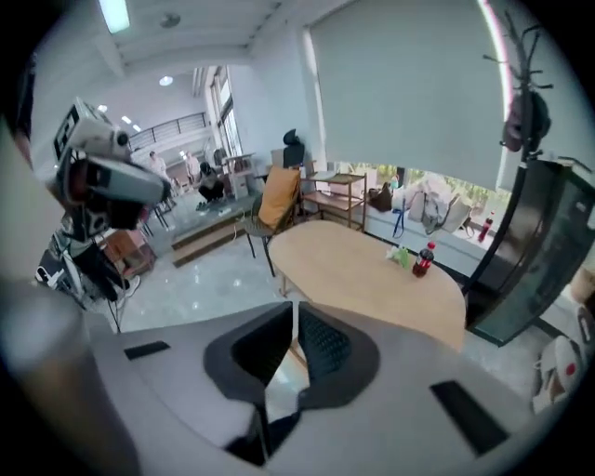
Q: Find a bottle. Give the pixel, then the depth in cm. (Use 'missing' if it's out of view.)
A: <425, 261>, 43.6 centimeters
